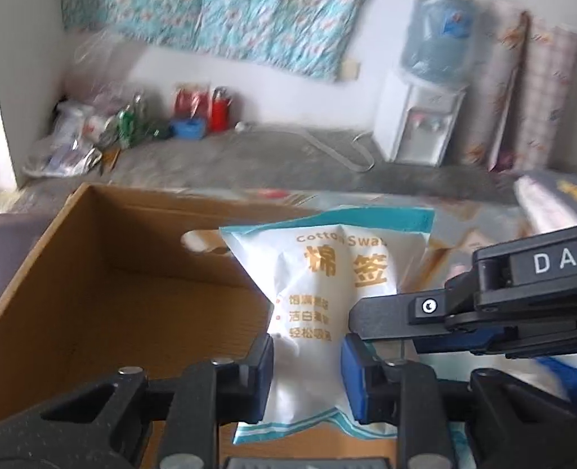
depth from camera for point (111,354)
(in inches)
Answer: About 15.2 in
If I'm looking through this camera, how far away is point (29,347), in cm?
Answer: About 31.4 cm
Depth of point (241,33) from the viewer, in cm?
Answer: About 166.0 cm
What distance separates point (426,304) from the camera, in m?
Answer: About 0.143 m
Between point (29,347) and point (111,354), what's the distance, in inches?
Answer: About 3.6 in
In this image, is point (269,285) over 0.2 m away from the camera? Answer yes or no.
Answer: No
